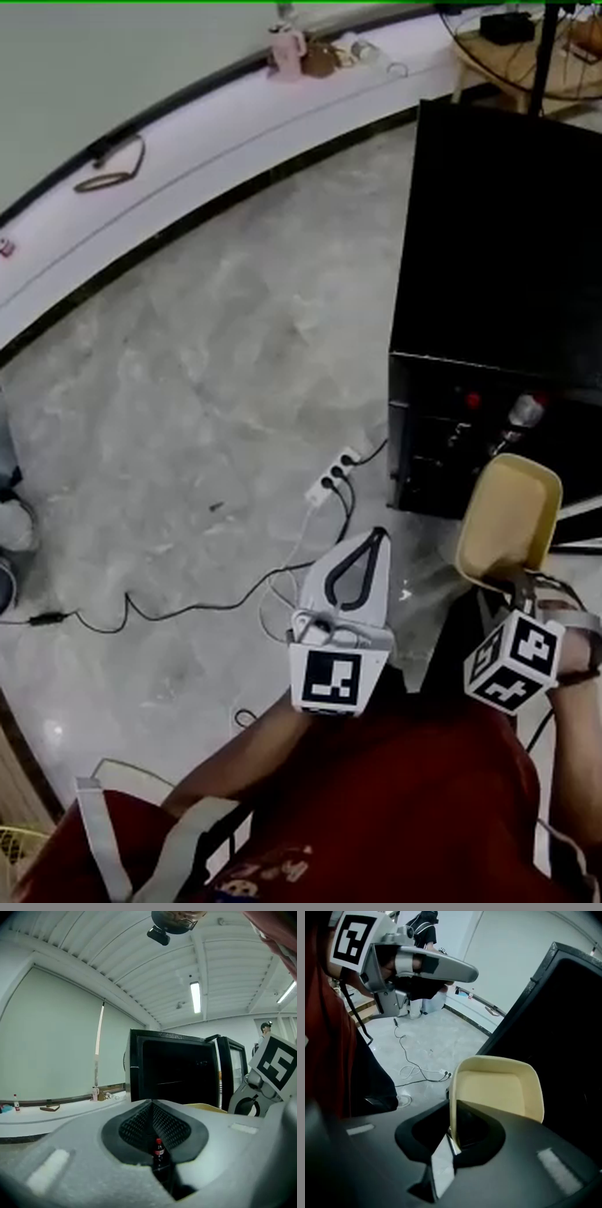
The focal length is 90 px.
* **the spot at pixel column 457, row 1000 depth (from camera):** 1.4 m
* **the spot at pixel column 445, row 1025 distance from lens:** 1.4 m
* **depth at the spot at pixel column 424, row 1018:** 1.3 m
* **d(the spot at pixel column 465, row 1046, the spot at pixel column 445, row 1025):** 0.5 m
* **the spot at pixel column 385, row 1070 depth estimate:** 0.8 m
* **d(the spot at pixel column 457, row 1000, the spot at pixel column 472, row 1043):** 0.9 m
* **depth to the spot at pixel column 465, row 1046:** 1.2 m
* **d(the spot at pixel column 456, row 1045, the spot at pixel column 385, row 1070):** 0.9 m
